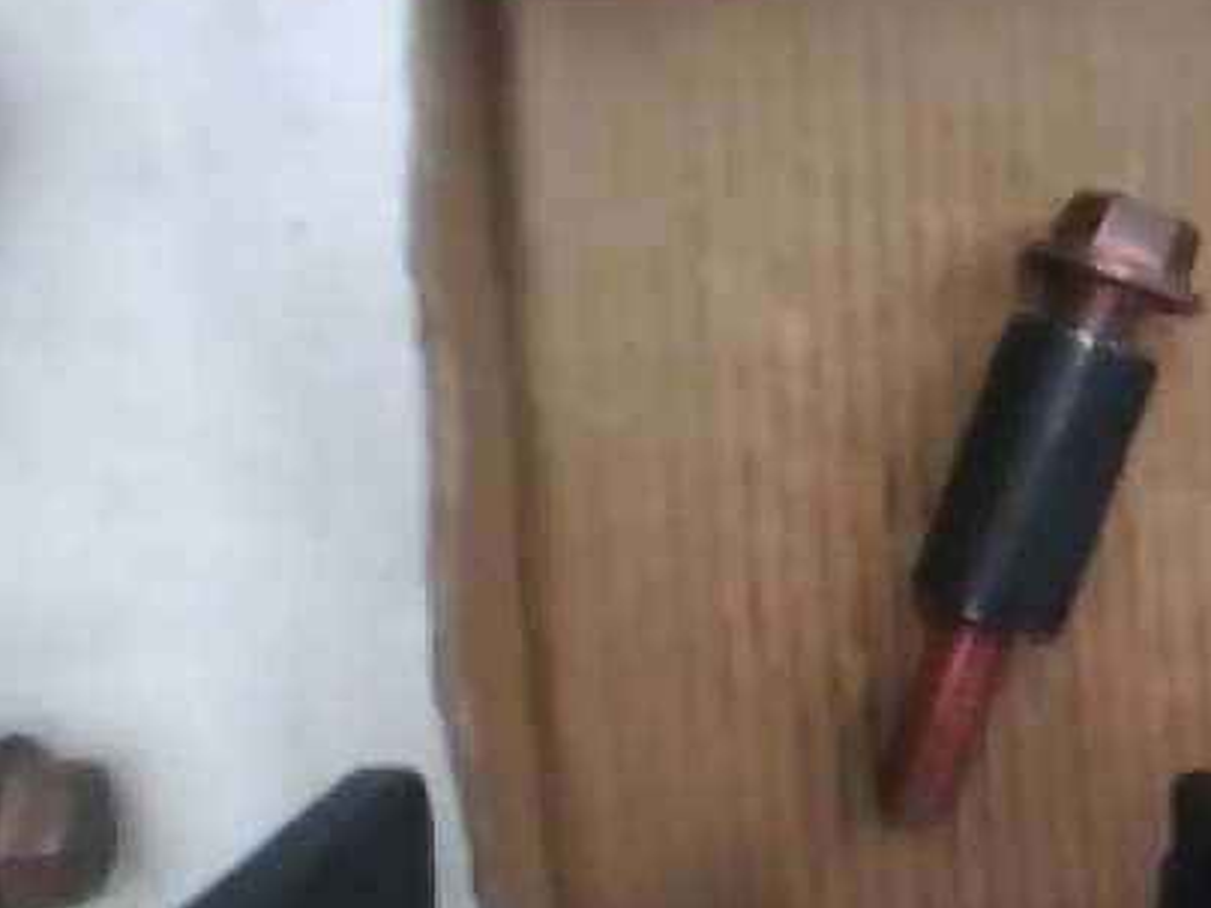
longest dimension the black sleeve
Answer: It's about 1.3 inches long.
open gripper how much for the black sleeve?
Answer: Approximately 0.7 inches.
